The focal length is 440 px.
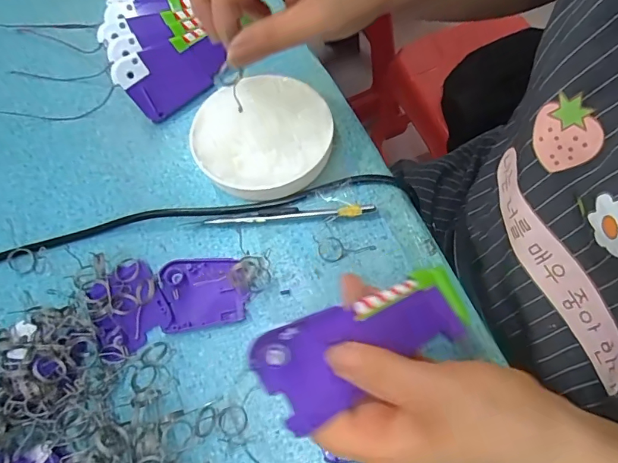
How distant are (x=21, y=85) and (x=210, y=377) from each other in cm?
31.9

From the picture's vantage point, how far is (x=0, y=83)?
41.6cm

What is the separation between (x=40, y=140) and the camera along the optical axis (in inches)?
15.20

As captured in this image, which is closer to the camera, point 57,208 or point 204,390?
point 204,390

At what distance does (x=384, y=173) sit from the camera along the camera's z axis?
1.126 feet

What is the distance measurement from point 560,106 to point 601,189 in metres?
0.052

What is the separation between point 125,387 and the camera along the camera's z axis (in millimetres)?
295

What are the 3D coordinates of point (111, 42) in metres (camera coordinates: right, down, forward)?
(-0.161, -0.156, 0.373)

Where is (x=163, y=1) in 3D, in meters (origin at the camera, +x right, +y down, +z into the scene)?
(-0.129, -0.206, 0.402)

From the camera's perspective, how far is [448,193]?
476 millimetres

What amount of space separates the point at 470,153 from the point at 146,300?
371mm

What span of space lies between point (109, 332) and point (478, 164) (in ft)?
1.295

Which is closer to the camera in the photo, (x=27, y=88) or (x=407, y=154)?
(x=27, y=88)

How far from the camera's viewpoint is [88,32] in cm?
43.1

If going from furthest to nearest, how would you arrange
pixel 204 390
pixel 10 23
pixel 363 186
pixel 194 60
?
pixel 10 23 → pixel 194 60 → pixel 363 186 → pixel 204 390

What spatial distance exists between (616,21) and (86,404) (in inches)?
14.57

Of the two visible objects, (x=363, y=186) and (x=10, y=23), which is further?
(x=10, y=23)

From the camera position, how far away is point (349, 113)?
36.8cm

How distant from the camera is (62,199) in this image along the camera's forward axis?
0.362 metres

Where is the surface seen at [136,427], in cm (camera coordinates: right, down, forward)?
(-10.7, 12.3, 28.3)

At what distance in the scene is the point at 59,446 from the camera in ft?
0.892

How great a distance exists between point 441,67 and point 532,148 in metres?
0.580

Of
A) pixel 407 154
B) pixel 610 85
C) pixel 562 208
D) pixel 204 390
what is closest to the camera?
pixel 610 85
